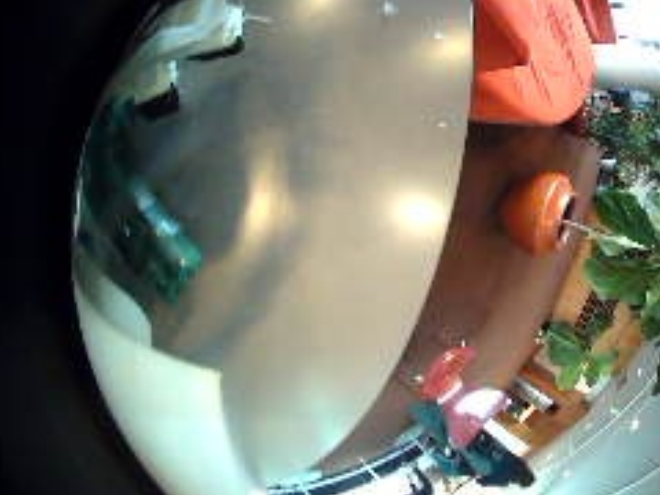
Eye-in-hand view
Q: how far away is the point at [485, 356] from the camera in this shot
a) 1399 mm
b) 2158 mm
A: b)
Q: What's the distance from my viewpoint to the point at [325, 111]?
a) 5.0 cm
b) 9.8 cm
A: b)
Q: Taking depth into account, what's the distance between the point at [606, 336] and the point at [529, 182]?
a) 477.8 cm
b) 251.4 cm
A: a)
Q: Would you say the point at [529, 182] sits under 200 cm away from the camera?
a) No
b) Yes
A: b)
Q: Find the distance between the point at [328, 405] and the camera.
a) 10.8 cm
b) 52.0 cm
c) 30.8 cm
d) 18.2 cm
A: d)
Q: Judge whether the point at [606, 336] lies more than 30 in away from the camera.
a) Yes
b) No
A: a)
